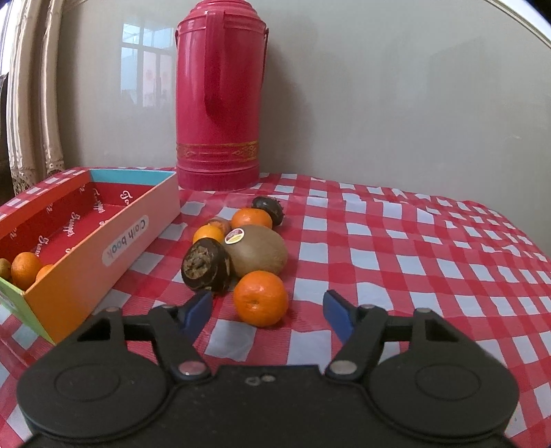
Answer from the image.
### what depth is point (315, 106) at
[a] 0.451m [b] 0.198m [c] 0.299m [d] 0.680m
[a]

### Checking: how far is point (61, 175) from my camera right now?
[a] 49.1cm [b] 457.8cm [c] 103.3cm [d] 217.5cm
[a]

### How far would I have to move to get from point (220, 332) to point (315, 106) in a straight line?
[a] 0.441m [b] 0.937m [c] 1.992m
[a]

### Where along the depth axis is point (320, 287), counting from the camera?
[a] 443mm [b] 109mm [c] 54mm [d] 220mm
[d]

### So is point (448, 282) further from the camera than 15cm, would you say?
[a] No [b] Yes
[b]

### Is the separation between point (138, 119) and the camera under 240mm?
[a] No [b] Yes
[a]

